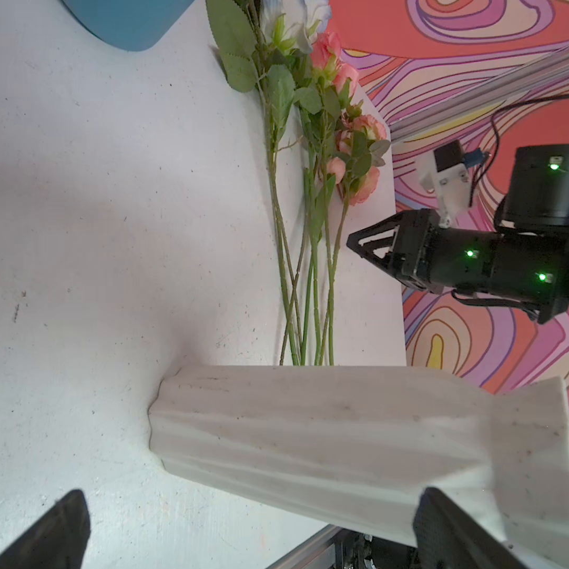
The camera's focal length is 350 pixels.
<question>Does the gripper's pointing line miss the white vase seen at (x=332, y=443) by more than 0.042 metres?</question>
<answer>Yes</answer>
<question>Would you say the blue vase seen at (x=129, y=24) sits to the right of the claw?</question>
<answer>No</answer>
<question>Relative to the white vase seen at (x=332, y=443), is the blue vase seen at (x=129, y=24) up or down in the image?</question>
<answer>Up</answer>
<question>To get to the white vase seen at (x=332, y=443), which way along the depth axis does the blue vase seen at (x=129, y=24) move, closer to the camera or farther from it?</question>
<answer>Closer</answer>
